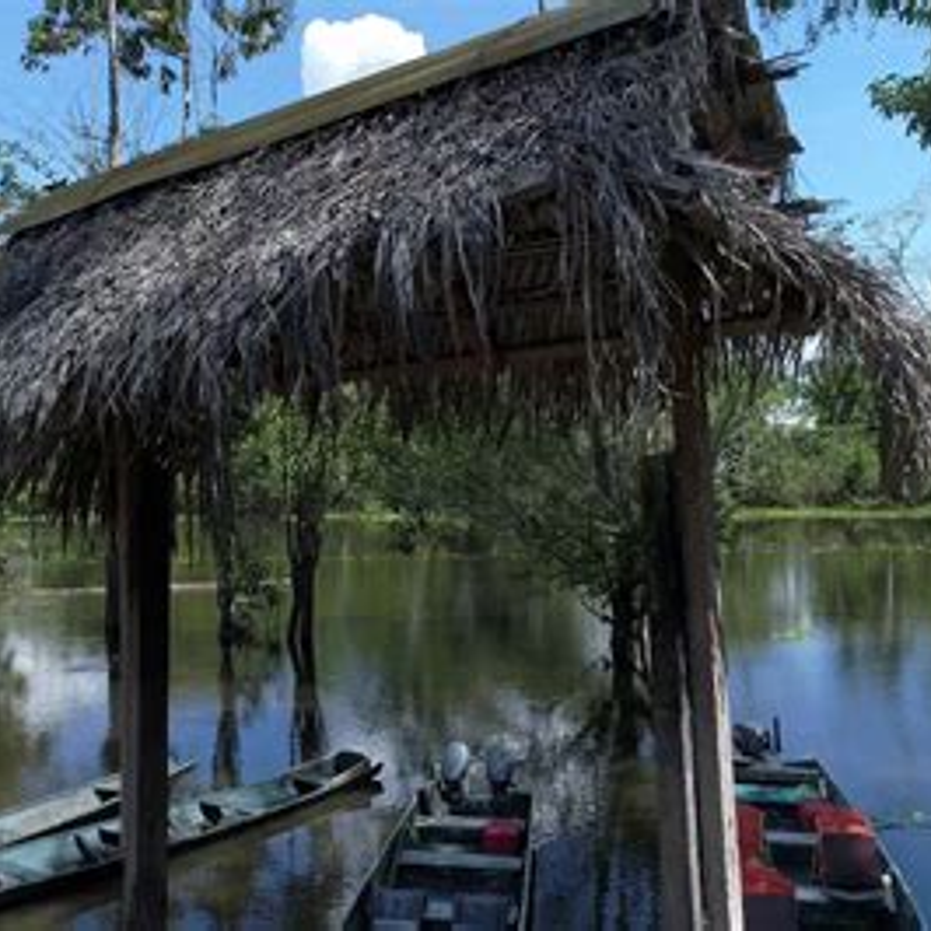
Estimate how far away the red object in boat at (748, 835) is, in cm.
696.7
